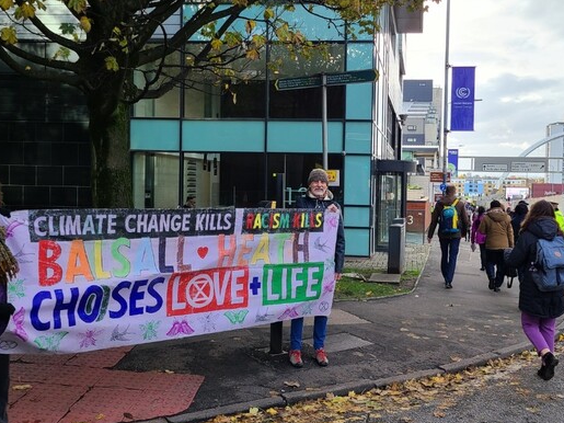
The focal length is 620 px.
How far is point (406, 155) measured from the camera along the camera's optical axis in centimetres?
4931

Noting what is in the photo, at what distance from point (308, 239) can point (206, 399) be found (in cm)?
196

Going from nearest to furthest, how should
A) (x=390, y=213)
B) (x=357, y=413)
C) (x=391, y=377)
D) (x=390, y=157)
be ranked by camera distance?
(x=357, y=413) → (x=391, y=377) → (x=390, y=213) → (x=390, y=157)

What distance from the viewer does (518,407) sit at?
5.16 meters

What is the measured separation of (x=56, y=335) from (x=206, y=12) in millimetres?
4981

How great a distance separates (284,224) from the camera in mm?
6317

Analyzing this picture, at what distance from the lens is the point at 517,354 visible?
705 cm

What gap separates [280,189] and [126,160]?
7.72 metres

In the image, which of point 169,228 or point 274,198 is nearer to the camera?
point 169,228

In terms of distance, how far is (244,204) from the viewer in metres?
18.6

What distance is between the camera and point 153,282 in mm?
5560

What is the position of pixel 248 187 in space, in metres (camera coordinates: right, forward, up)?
(-0.97, 18.34, 0.69)

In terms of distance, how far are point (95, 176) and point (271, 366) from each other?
3833 mm

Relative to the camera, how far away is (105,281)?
5.25 meters

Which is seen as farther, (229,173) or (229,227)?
(229,173)

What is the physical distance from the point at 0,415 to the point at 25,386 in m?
1.24

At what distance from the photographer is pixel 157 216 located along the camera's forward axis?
556 cm

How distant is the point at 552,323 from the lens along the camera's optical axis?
6065 mm

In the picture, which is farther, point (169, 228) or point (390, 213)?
point (390, 213)

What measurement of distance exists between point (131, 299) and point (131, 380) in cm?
86

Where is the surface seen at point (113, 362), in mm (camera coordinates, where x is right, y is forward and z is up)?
(-1650, 6319, -1485)

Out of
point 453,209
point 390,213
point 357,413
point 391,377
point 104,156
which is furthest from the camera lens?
point 390,213

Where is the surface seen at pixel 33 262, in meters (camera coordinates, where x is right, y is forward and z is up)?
(-1.83, 4.81, -0.38)
